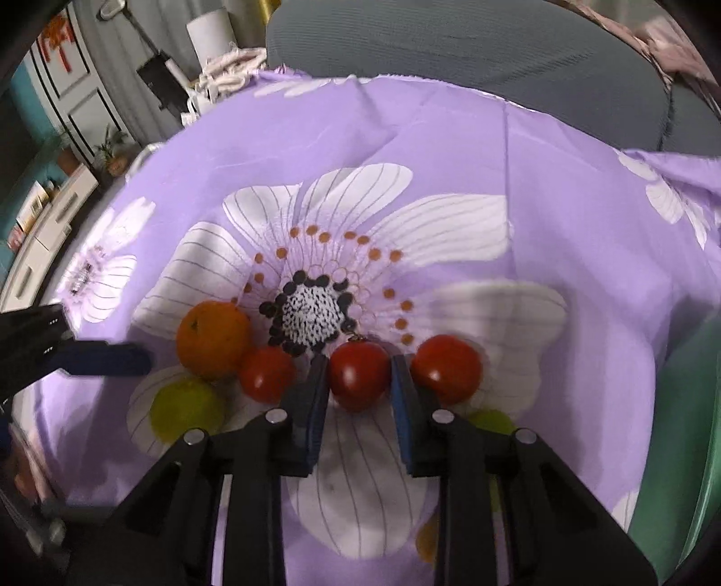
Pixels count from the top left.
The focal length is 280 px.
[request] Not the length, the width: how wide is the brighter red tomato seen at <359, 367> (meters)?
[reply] 0.029 m
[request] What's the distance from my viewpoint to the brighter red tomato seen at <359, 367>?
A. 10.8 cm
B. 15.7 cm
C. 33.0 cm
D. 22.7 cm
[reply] A
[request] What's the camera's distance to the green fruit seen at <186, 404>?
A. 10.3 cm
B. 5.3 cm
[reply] A
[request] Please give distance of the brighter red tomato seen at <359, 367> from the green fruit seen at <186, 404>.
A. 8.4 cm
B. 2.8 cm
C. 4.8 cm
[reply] A
